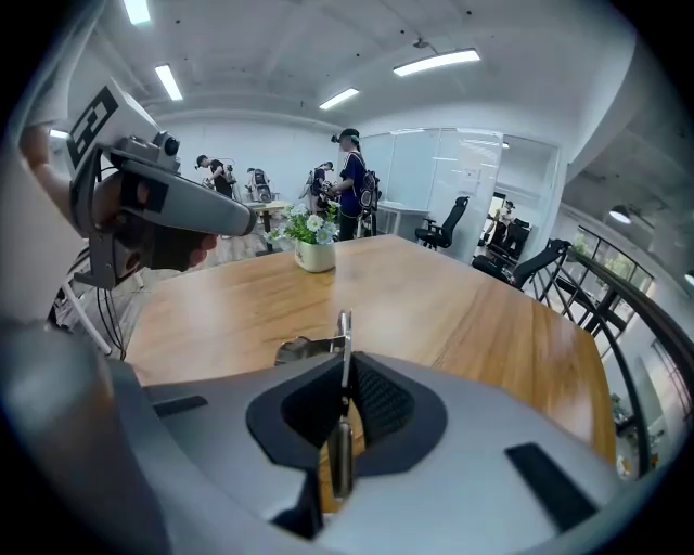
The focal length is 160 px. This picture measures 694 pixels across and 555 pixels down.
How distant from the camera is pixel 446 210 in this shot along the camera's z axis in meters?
2.580

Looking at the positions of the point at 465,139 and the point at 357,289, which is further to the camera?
the point at 465,139

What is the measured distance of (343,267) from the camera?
0.468 m

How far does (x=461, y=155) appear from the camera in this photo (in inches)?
82.36

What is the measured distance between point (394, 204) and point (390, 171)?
1.132 m

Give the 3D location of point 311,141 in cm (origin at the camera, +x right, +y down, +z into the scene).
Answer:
(-115.3, -377.3, 386.4)

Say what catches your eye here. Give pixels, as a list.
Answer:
- scissors [343, 331]

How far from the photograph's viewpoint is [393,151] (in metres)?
3.019

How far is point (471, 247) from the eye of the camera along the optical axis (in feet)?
7.930

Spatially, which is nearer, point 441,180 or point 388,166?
point 441,180

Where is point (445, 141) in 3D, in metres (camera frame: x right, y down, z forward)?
(1.661, -2.344, 2.197)

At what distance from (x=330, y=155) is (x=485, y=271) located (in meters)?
4.978

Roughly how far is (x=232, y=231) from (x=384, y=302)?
0.301 m

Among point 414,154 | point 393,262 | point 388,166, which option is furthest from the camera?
point 388,166

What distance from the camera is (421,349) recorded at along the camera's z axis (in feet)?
0.786

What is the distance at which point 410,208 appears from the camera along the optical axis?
2.595 m

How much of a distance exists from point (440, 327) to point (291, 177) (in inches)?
194.76

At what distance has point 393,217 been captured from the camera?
3.269 m
